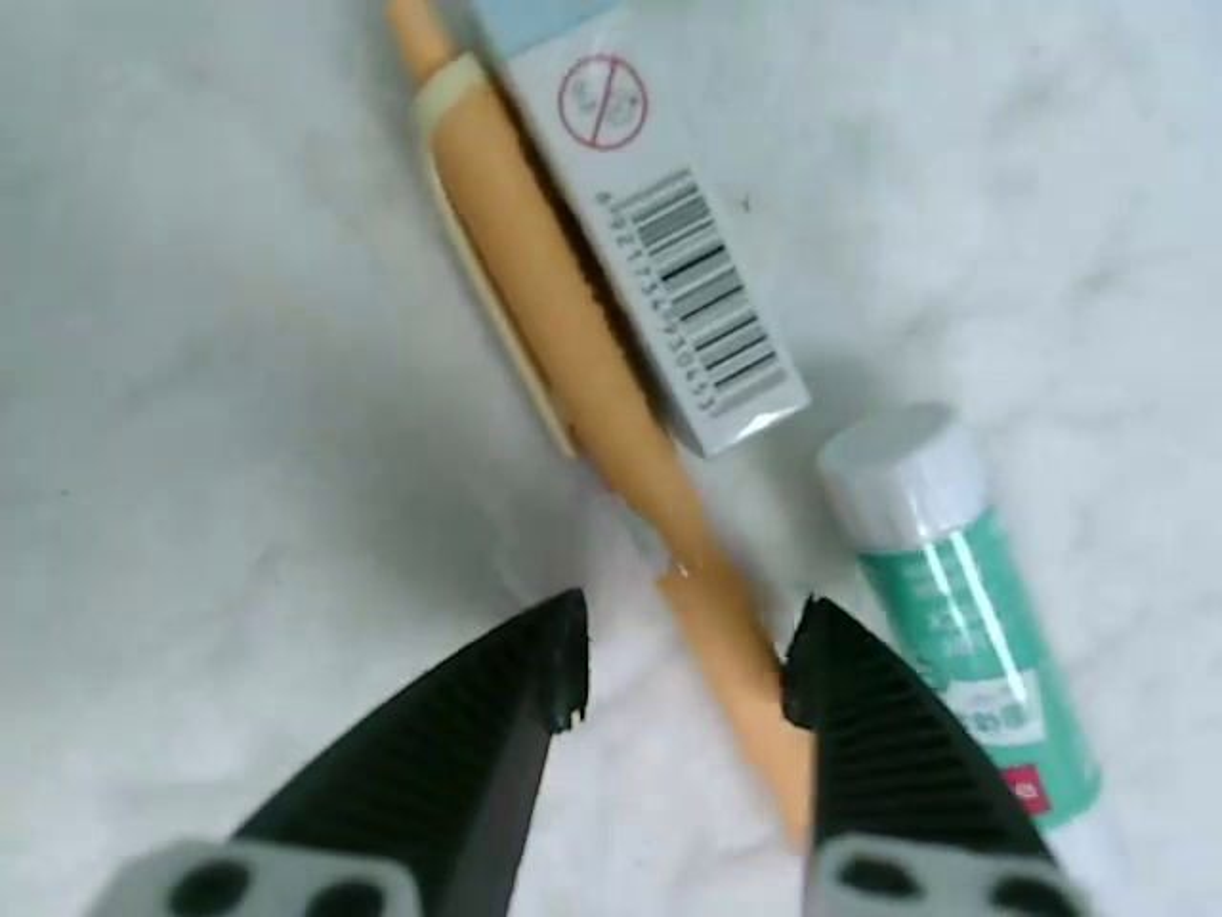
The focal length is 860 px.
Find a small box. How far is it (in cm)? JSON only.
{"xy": [659, 237], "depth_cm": 12.0}
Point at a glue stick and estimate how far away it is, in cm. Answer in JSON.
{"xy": [955, 595], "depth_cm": 12.9}
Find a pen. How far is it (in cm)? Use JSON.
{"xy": [575, 365], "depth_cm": 12.7}
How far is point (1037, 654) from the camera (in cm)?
13.5
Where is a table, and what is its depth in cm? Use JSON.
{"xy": [193, 383], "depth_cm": 12.9}
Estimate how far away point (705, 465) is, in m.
0.145
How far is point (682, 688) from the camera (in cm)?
15.4
